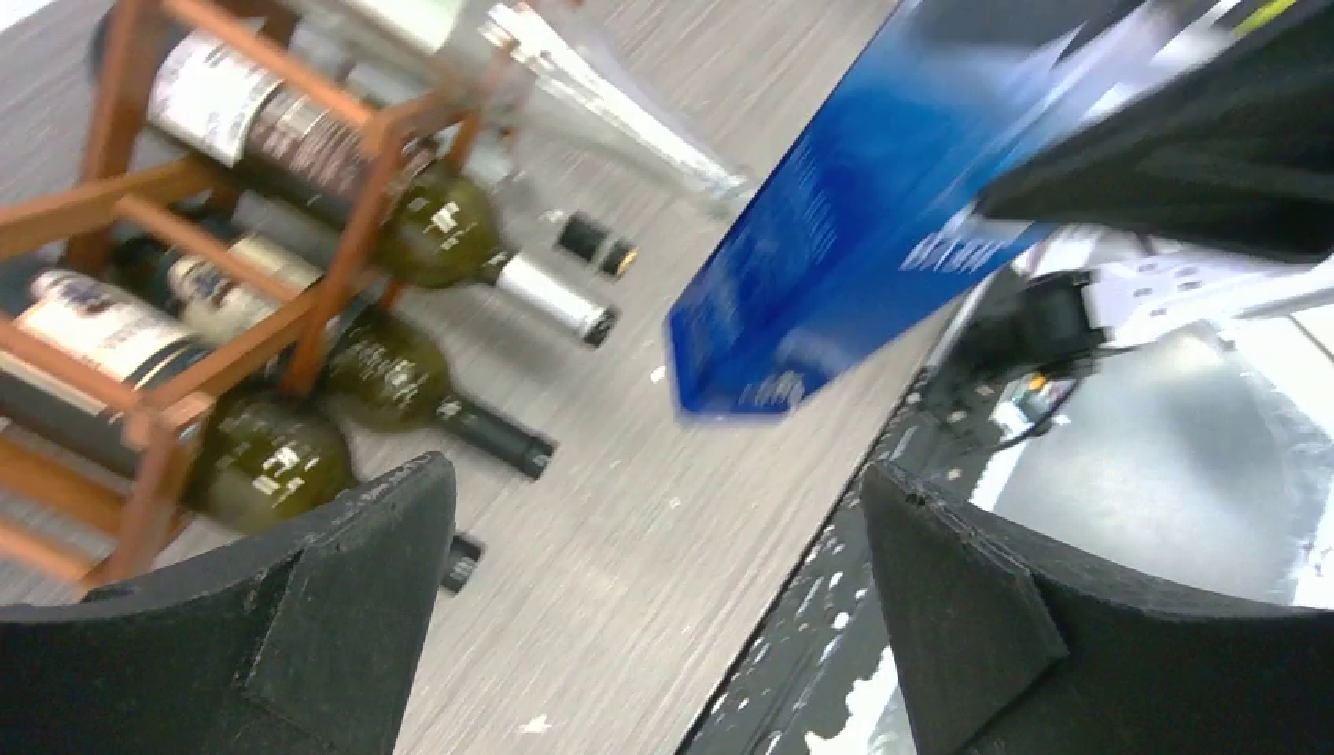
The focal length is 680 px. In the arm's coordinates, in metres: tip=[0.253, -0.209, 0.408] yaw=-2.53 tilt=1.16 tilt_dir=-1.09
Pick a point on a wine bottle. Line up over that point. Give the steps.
Wine bottle: at (224, 106)
Going straight down, the gripper lands at: (513, 539)
Error right in the picture: about -0.167 m
Error up in the picture: about 0.196 m
Picture right, in the arm's axes = (cos(yaw), sin(yaw)) = (cos(-2.53), sin(-2.53)) = (-0.819, -0.574)
Picture up, in the arm's axes = (-sin(yaw), cos(yaw)) = (0.574, -0.819)
Move = error right * picture right + error up * picture up = -0.167 * (-0.819, -0.574) + 0.196 * (0.574, -0.819) = (0.249, -0.065) m
New position = tip + move = (0.253, -0.209) + (0.249, -0.065) = (0.502, -0.274) m
Distance to move = sqrt(0.249^2 + (-0.065)^2) = 0.257 m
Already lined up (within 0.02 m)? 0.257 >= 0.02, so no
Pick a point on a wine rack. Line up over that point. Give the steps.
Wine rack: at (118, 195)
Going straight down, the gripper lands at: (513, 539)
Error right in the picture: about -0.211 m
Error up in the picture: about 0.152 m
Picture right, in the arm's axes = (cos(yaw), sin(yaw)) = (cos(-2.53), sin(-2.53)) = (-0.819, -0.574)
Picture up, in the arm's axes = (-sin(yaw), cos(yaw)) = (0.574, -0.819)
Move = error right * picture right + error up * picture up = -0.211 * (-0.819, -0.574) + 0.152 * (0.574, -0.819) = (0.260, -0.003) m
New position = tip + move = (0.253, -0.209) + (0.260, -0.003) = (0.513, -0.212) m
Distance to move = sqrt(0.260^2 + (-0.003)^2) = 0.260 m
Already lined up (within 0.02 m)? 0.260 >= 0.02, so no
